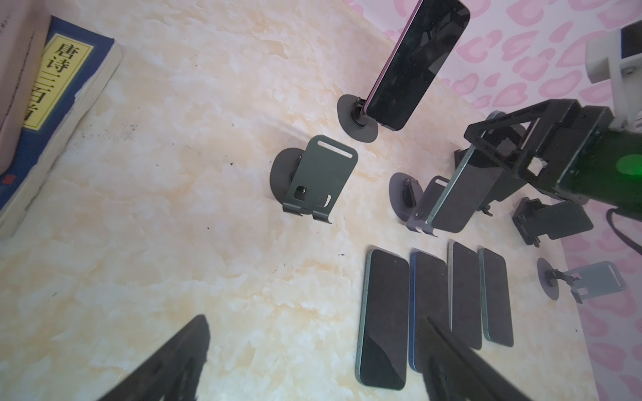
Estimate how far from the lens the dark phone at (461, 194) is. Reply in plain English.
The distance from the camera to the dark phone at (461, 194) is 11 inches.

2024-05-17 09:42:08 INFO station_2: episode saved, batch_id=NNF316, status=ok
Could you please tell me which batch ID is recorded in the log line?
NNF316

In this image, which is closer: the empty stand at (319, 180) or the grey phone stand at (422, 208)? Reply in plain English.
Of the two, the empty stand at (319, 180) and the grey phone stand at (422, 208), the one nearest the camera is the empty stand.

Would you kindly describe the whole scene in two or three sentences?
A pale, marble-patterned tabletop holds several dark phones lying in a row and a number of phone stands, some of them empty. A black robotic gripper reaches in from the right with a phone at one of the stands, while another phone already rests upright on a stand. A dark blue book with a yellow label lies at the left, and a pink surface with a heart pattern shows at the upper right.

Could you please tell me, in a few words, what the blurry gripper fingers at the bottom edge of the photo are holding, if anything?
Nothing

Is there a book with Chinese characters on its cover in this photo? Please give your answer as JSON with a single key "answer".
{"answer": "yes"}

